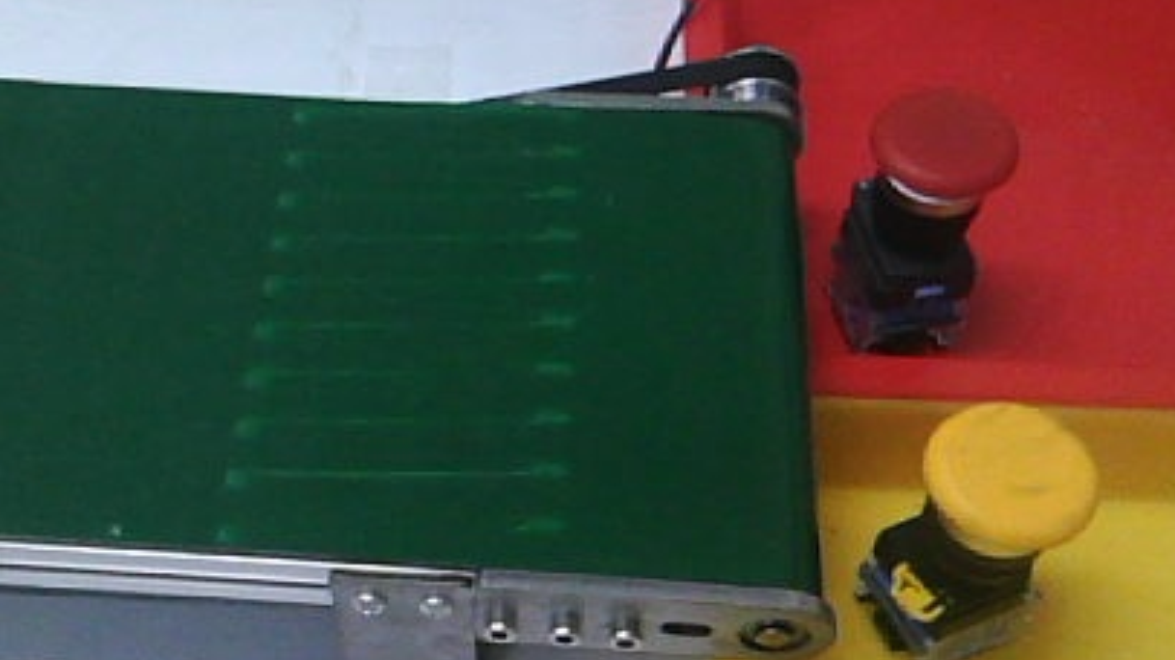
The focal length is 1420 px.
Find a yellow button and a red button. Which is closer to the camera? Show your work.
Yellow button: pixel (1011, 476), depth ≈ 32.2 cm
Red button: pixel (944, 143), depth ≈ 37.9 cm
Comparison: 32.2 < 37.9
Closer: yellow button
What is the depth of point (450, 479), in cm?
33.6
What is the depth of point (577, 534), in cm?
32.7
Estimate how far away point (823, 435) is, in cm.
40.2
